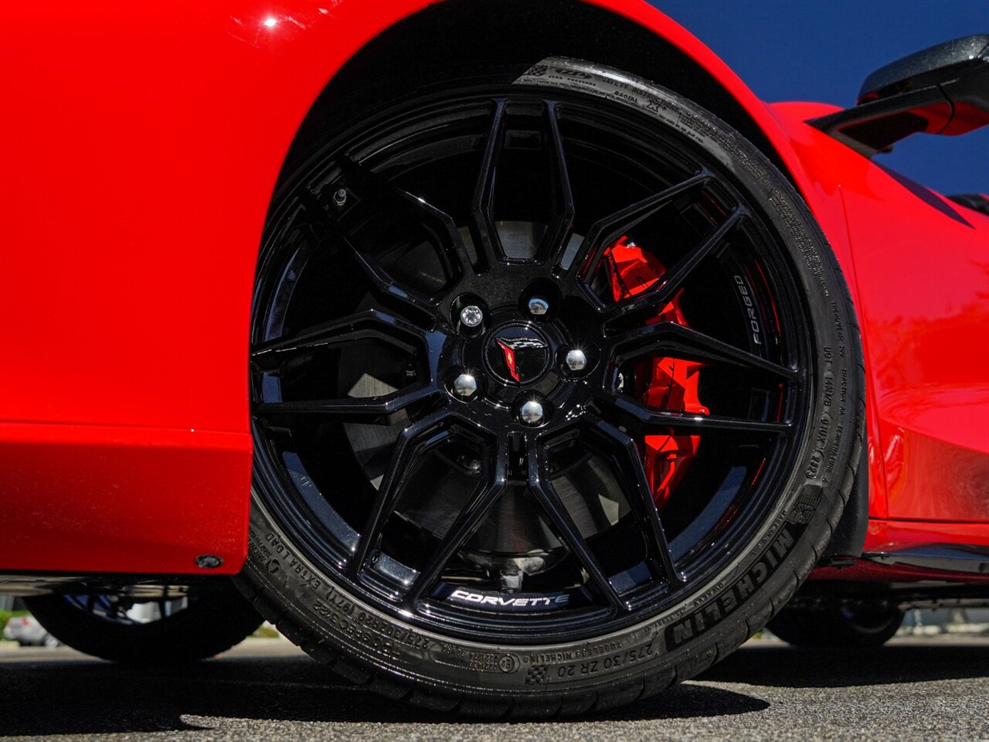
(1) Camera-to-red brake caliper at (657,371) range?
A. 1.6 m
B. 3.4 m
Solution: A. 1.6 m
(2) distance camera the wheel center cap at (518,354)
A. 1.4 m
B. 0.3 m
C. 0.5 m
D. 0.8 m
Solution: A. 1.4 m
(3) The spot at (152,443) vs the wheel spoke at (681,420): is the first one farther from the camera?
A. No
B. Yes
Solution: A. No
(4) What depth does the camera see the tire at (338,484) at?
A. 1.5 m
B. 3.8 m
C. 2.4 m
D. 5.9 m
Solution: A. 1.5 m
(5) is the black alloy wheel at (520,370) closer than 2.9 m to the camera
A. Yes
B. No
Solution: A. Yes
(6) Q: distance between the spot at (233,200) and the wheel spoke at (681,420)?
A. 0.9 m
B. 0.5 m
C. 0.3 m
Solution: B. 0.5 m
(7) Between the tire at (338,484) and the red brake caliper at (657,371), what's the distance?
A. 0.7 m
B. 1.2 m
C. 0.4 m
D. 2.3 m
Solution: C. 0.4 m
